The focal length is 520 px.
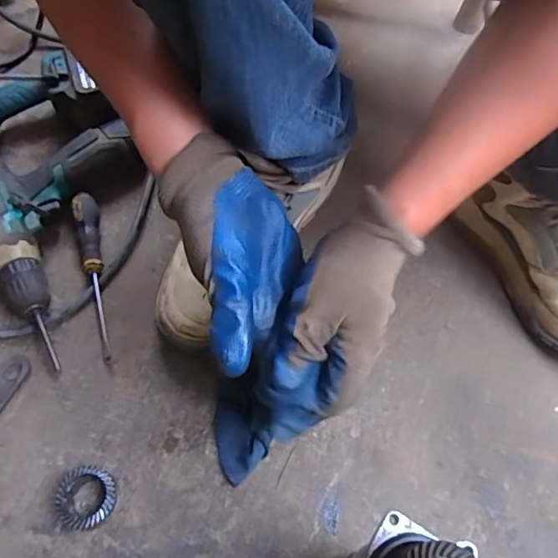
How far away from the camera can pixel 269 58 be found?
286 millimetres

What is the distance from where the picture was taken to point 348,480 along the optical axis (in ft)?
1.50

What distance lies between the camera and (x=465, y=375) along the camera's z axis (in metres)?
0.51

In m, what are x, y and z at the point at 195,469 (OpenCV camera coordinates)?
(-0.073, 0.167, 0.453)

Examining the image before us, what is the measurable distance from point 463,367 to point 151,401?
0.30 m

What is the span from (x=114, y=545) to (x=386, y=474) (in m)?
0.24

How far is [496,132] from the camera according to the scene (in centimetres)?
31.8

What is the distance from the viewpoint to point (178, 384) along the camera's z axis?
485 millimetres

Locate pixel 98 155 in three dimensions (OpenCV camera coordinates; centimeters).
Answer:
(-19.3, -13.2, 55.8)

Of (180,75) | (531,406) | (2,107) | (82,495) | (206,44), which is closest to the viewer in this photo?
(206,44)

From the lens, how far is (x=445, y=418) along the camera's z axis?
0.49 metres

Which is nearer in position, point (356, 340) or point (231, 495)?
point (356, 340)

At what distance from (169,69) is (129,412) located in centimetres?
30.2

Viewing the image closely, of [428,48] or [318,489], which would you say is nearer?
[318,489]

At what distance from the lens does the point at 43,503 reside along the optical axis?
0.43m

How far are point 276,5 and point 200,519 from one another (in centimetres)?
38.7

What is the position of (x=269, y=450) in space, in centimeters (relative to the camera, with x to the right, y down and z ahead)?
(-0.9, 15.2, 46.1)

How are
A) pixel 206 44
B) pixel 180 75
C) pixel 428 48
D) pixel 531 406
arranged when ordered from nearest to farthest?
pixel 206 44, pixel 180 75, pixel 531 406, pixel 428 48

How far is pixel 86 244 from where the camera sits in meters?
0.53

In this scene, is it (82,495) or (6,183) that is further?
(6,183)

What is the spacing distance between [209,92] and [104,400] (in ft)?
1.00

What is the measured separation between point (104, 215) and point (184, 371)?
20.2 cm

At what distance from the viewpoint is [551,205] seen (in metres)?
0.47
